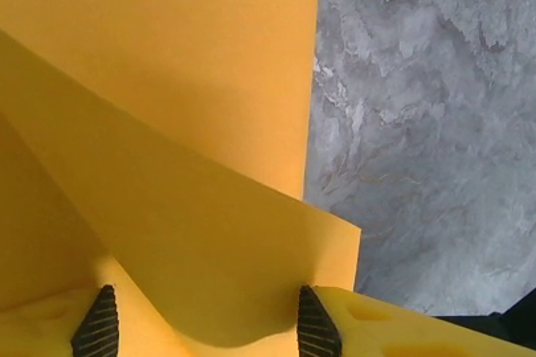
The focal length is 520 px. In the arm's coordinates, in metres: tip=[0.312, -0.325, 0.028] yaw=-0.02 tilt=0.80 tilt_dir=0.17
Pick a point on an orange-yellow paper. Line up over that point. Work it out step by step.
Orange-yellow paper: at (41, 32)
Where the gripper would land: (184, 300)
Gap right in the image: about -0.021 m
Gap up in the image: about 0.052 m
Image right, in the arm's axes = (cos(yaw), sin(yaw)) = (cos(-0.02), sin(-0.02)) = (1.000, -0.020)
Image up, in the arm's axes = (-sin(yaw), cos(yaw)) = (0.020, 1.000)
Move = gap right * image right + gap up * image up = -0.021 * (1.000, -0.020) + 0.052 * (0.020, 1.000) = (-0.020, 0.052) m
New position = tip + move = (0.312, -0.325) + (-0.020, 0.052) = (0.292, -0.273) m
Distance to move = sqrt((-0.020)^2 + 0.052^2) = 0.056 m
Lined up before the move (within 0.02 m)? 0.056 >= 0.02, so no
